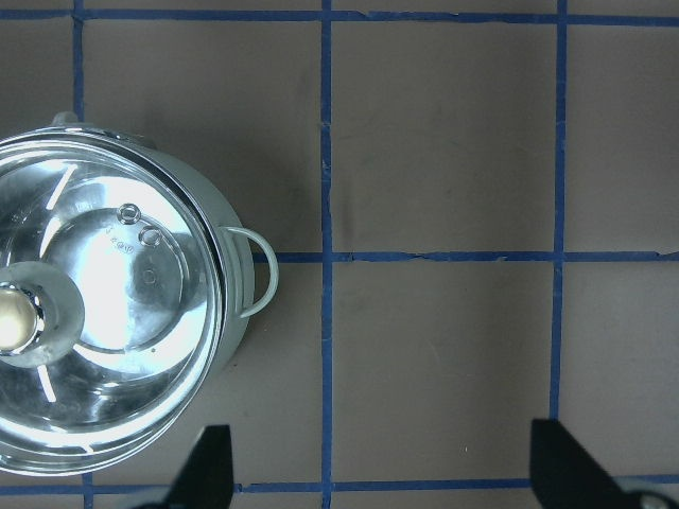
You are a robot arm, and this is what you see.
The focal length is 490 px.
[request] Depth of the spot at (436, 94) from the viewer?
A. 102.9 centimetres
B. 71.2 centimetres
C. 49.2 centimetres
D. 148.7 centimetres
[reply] C
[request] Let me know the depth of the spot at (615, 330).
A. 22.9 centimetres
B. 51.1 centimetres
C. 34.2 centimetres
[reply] B
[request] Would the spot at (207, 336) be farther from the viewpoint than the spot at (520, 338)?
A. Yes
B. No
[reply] B
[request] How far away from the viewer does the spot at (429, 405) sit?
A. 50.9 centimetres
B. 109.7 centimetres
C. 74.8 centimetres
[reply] A
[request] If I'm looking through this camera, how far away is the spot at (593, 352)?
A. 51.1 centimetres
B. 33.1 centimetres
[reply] A
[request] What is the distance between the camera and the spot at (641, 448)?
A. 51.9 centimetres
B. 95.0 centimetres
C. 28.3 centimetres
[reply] A
